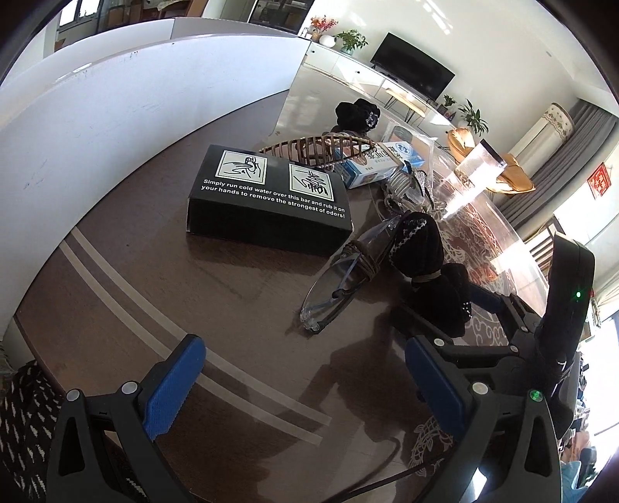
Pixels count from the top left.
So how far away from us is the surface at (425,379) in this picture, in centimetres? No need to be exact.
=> 9 cm.
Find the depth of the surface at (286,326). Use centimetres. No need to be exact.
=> 14 cm.
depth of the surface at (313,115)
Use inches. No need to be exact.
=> 12 in.
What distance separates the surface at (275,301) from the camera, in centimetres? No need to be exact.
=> 15 cm.
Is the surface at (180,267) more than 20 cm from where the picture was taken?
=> No.
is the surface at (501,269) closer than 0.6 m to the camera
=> Yes.
